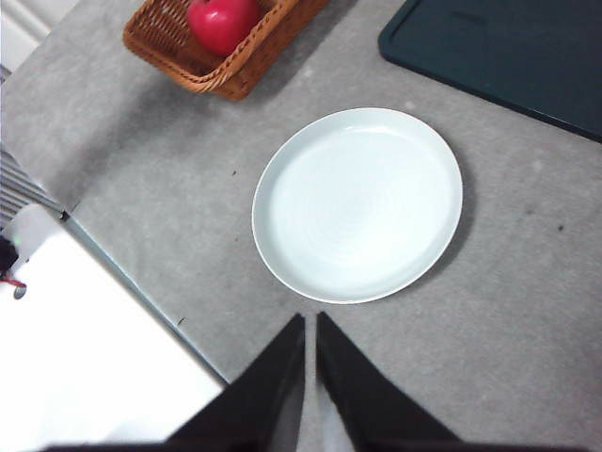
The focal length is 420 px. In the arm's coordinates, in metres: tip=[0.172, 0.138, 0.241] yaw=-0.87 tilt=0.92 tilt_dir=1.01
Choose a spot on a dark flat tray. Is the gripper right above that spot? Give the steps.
Dark flat tray: pixel (508, 56)
Going straight down, the gripper lands at: (421, 400)
Error right in the image ≈ 0.112 m
Error up in the image ≈ 0.282 m
Image right, in the arm's axes = (cos(yaw), sin(yaw)) = (cos(-0.87), sin(-0.87)) = (0.645, -0.764)
Image up, in the arm's axes = (-sin(yaw), cos(yaw)) = (0.764, 0.645)
Move = error right · image right + error up · image up = 0.112 · (0.645, -0.764) + 0.282 · (0.764, 0.645) = (0.288, 0.096) m
New position = tip + move = (0.172, 0.138) + (0.288, 0.096) = (0.460, 0.234) m
Distance to move = √(0.288² + 0.096²) = 0.304 m
Lined up (within 0.02 m)? 0.304 ≥ 0.02, so no
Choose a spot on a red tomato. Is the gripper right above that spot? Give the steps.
Red tomato: pixel (220, 23)
Going straight down, the gripper lands at: (421, 400)
Error right in the image ≈ -0.156 m
Error up in the image ≈ 0.372 m
Image right, in the arm's axes = (cos(yaw), sin(yaw)) = (cos(-0.87), sin(-0.87)) = (0.645, -0.764)
Image up, in the arm's axes = (-sin(yaw), cos(yaw)) = (0.764, 0.645)
Move = error right · image right + error up · image up = -0.156 · (0.645, -0.764) + 0.372 · (0.764, 0.645) = (0.184, 0.359) m
New position = tip + move = (0.172, 0.138) + (0.184, 0.359) = (0.356, 0.497) m
Distance to move = √(0.184² + 0.359²) = 0.403 m
Lined up (within 0.02 m)? 0.403 ≥ 0.02, so no
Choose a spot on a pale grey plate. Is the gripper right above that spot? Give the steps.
Pale grey plate: pixel (357, 202)
Going straight down, the gripper lands at: (421, 400)
Error right in the image ≈ -0.034 m
Error up in the image ≈ 0.163 m
Image right, in the arm's axes = (cos(yaw), sin(yaw)) = (cos(-0.87), sin(-0.87)) = (0.645, -0.764)
Image up, in the arm's axes = (-sin(yaw), cos(yaw)) = (0.764, 0.645)
Move = error right · image right + error up · image up = -0.034 · (0.645, -0.764) + 0.163 · (0.764, 0.645) = (0.103, 0.131) m
New position = tip + move = (0.172, 0.138) + (0.103, 0.131) = (0.275, 0.269) m
Distance to move = √(0.103² + 0.131²) = 0.167 m
Lined up (within 0.02 m)? 0.167 ≥ 0.02, so no
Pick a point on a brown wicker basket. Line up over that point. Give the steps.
Brown wicker basket: pixel (234, 70)
Going straight down, the gripper lands at: (421, 400)
Error right in the image ≈ -0.134 m
Error up in the image ≈ 0.300 m
Image right, in the arm's axes = (cos(yaw), sin(yaw)) = (cos(-0.87), sin(-0.87)) = (0.645, -0.764)
Image up, in the arm's axes = (-sin(yaw), cos(yaw)) = (0.764, 0.645)
Move = error right · image right + error up · image up = -0.134 · (0.645, -0.764) + 0.300 · (0.764, 0.645) = (0.143, 0.296) m
New position = tip + move = (0.172, 0.138) + (0.143, 0.296) = (0.315, 0.434) m
Distance to move = √(0.143² + 0.296²) = 0.329 m
Lined up before moving (within 0.02 m)? 0.329 ≥ 0.02, so no
